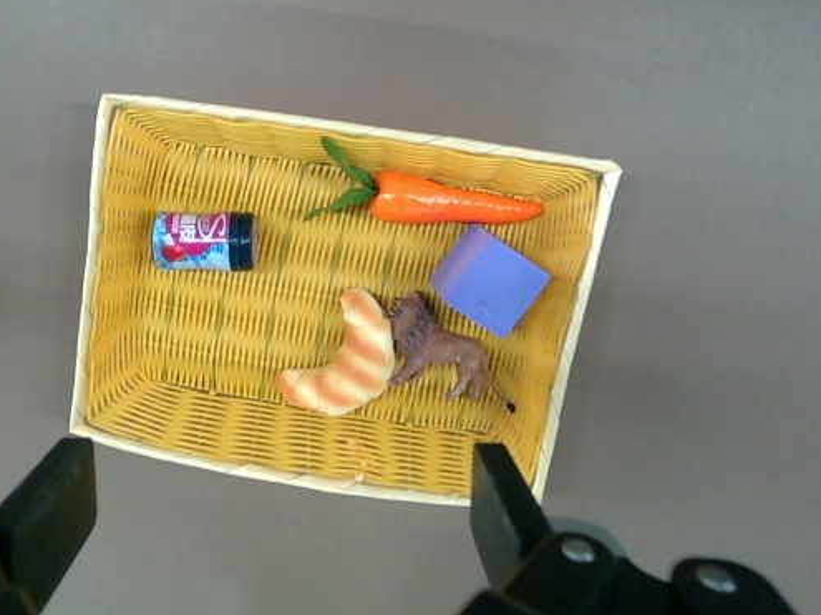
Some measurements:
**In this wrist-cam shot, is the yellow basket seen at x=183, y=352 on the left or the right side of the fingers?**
Left.

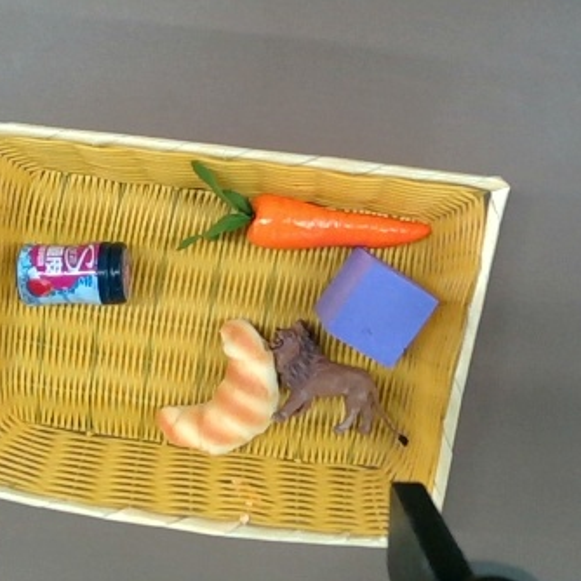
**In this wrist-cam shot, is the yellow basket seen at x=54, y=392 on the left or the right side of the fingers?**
Left.

